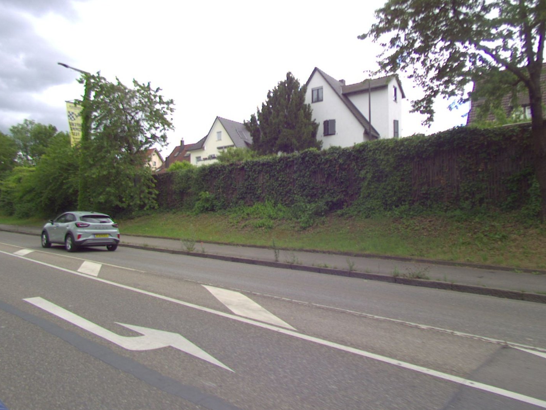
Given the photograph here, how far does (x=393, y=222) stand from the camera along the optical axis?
14659mm

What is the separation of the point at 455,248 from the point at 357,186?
6200 millimetres

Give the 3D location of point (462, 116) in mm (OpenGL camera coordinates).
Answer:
(6576, 2973, -13087)

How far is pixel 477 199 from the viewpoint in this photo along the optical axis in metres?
13.6

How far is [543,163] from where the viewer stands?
11102mm

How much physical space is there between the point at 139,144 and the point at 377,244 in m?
18.3

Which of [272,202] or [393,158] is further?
[272,202]

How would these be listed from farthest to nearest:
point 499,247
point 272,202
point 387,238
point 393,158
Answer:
point 272,202 → point 393,158 → point 387,238 → point 499,247

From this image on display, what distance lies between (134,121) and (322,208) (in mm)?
15236

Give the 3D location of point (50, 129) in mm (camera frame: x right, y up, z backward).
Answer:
(-36120, 12034, -64133)

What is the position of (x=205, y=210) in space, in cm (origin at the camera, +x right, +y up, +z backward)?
(-401, -32, -2317)

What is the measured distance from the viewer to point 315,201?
1856 centimetres

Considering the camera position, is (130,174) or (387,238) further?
(130,174)

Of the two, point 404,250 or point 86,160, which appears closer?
point 404,250

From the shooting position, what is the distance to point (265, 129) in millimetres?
29775

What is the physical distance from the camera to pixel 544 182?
11.1 meters

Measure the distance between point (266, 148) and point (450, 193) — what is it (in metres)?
18.7

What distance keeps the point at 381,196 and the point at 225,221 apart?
29.2 feet

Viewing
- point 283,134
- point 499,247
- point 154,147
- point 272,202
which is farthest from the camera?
point 283,134

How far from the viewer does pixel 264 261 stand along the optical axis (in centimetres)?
1195

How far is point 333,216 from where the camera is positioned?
17089mm

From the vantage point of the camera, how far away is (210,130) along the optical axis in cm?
5003

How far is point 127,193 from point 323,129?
53.9 feet
